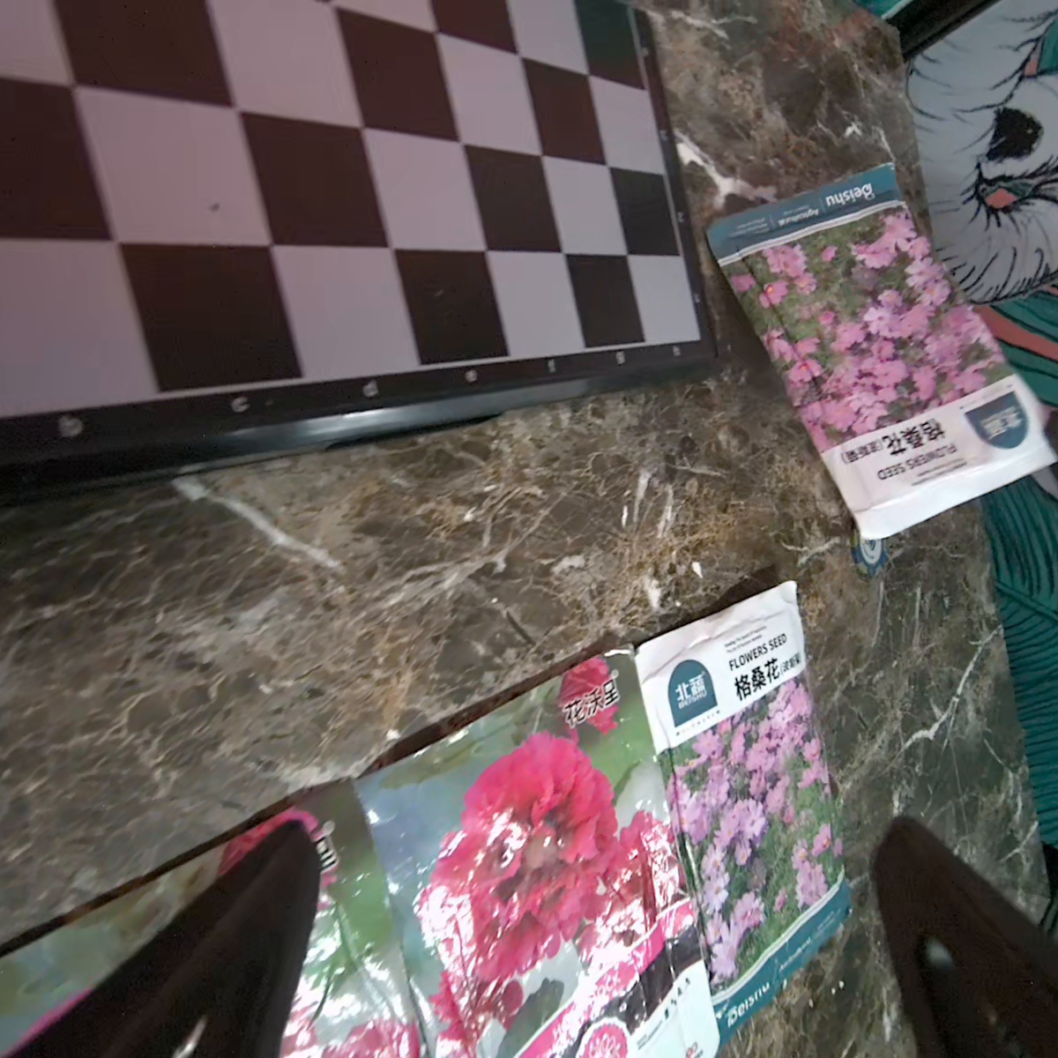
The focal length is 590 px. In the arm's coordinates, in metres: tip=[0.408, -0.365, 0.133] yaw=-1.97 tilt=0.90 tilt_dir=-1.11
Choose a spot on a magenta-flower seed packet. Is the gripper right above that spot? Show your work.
Magenta-flower seed packet: at (522, 821)
Where the gripper would land: (361, 743)
Offset right in the picture ~ 0.055 m
Offset up in the picture ~ -0.031 m
Picture right, in the arm's axes = (cos(yaw), sin(yaw)) = (cos(-1.97), sin(-1.97)) = (-0.389, -0.921)
Picture up, in the arm's axes = (-sin(yaw), cos(yaw)) = (0.921, -0.389)
Move = offset right * picture right + offset up * picture up = 0.055 * (-0.389, -0.921) + (-0.031) * (0.921, -0.389) = (-0.050, -0.039) m
New position = tip + move = (0.408, -0.365) + (-0.050, -0.039) = (0.358, -0.404) m
Length of the move = sqrt((-0.050)**2 + (-0.039)**2) = 0.063 m
Lined up (within 0.02 m)? 0.063 >= 0.02, so no
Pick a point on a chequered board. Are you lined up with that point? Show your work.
Chequered board: at (93, 204)
Where the gripper would land: (361, 743)
Offset right in the picture ~ -0.074 m
Offset up in the picture ~ 0.117 m
Picture right, in the arm's axes = (cos(yaw), sin(yaw)) = (cos(-1.97), sin(-1.97)) = (-0.389, -0.921)
Picture up, in the arm's axes = (-sin(yaw), cos(yaw)) = (0.921, -0.389)
Move = offset right * picture right + offset up * picture up = -0.074 * (-0.389, -0.921) + 0.117 * (0.921, -0.389) = (0.137, 0.023) m
New position = tip + move = (0.408, -0.365) + (0.137, 0.023) = (0.545, -0.342) m
Length of the move = sqrt(0.137**2 + 0.023**2) = 0.139 m
Lined up (within 0.02 m)? 0.139 >= 0.02, so no
